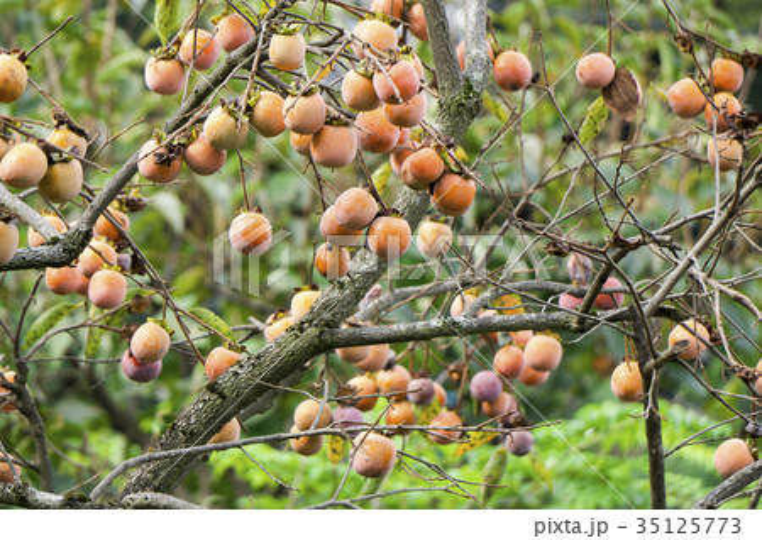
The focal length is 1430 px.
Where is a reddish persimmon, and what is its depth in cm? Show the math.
Location: (376, 131)
Endpoints: (361, 112), (390, 149)
Span in pixels = √((390 - 361)² + (149 - 112)²) = 47 px
Real span ≈ 4.9 cm
Distance = focal length × real span / span in pixels = 1430 × 4.9 / 47 = 149.1 cm
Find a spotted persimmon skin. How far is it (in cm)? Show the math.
Location: (226, 129)
Endpoints: (207, 119), (244, 141)
Span in pixels = √((244 - 207)² + (141 - 119)²) = 43 px
Real span ≈ 4.3 cm
Distance = focal length × real span / span in pixels = 1430 × 4.3 / 43 = 143.0 cm
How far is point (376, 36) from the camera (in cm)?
148.1
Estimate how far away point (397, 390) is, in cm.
179.7
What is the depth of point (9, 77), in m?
1.419
